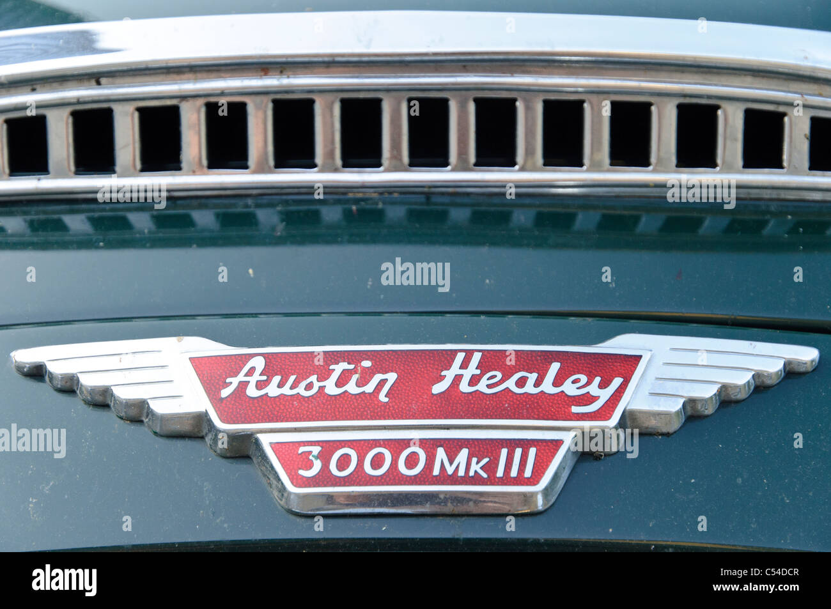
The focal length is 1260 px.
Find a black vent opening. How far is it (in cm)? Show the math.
Pixel: (496, 131)
Opposite edges: (495, 97), (496, 166)
Apparent size = sqrt((496 - 495)^2 + (166 - 97)^2) = 69 px
Real size ≈ 1.9 cm
Distance = focal length * real size / apparent size = 1260 * 1.9 / 69 = 34.7 cm
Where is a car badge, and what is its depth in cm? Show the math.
Pixel: (413, 409)
Opposite edges: (17, 369), (814, 363)
Apparent size = sqrt((814 - 17)^2 + (369 - 363)^2) = 797 px
Real size ≈ 18.9 cm
Distance = focal length * real size / apparent size = 1260 * 18.9 / 797 = 29.9 cm
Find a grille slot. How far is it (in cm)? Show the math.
Pixel: (429, 131)
Opposite edges: (427, 97), (429, 166)
Apparent size = sqrt((429 - 427)^2 + (166 - 97)^2) = 69 px
Real size ≈ 1.9 cm
Distance = focal length * real size / apparent size = 1260 * 1.9 / 69 = 34.7 cm
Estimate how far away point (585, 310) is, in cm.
31.6
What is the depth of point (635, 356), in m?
0.30
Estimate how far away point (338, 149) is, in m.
0.34
